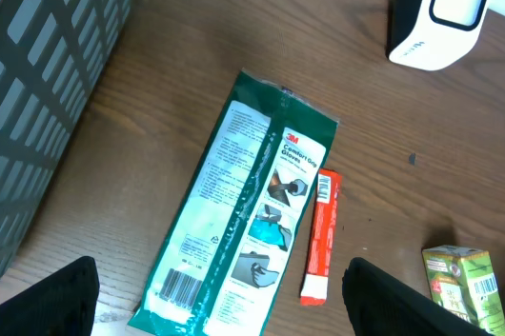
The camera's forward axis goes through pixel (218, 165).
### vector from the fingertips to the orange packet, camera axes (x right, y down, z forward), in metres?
[0.134, -0.018, 0.277]

